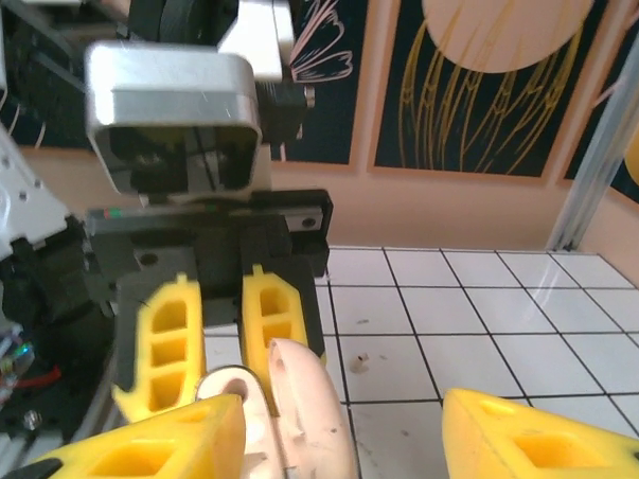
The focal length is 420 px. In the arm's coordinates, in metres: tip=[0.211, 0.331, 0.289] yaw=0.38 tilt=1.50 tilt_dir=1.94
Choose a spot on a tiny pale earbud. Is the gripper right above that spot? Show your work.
Tiny pale earbud: pixel (361, 364)
Where the gripper would land: (332, 456)
Error right in the picture ≈ 0.064 m
Error up in the picture ≈ 0.287 m
Picture right, in the arm's axes = (cos(yaw), sin(yaw)) = (cos(0.38), sin(0.38)) = (0.929, 0.371)
Picture up, in the arm's axes = (-sin(yaw), cos(yaw)) = (-0.371, 0.929)
Move = error right × picture right + error up × picture up = 0.064 × (0.929, 0.371) + 0.287 × (-0.371, 0.929) = (-0.047, 0.290) m
New position = tip + move = (0.211, 0.331) + (-0.047, 0.290) = (0.164, 0.621) m
Length of the move = √((-0.047)² + 0.290²) = 0.294 m
Lined up (within 0.02 m)? 0.294 ≥ 0.02, so no
